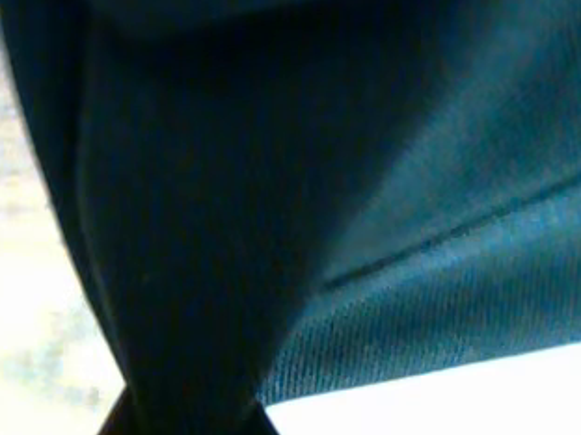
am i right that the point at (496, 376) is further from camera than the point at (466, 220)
yep
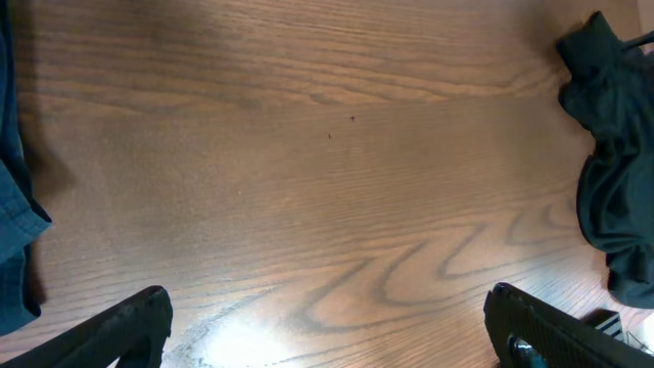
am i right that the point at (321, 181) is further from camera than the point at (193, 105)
yep
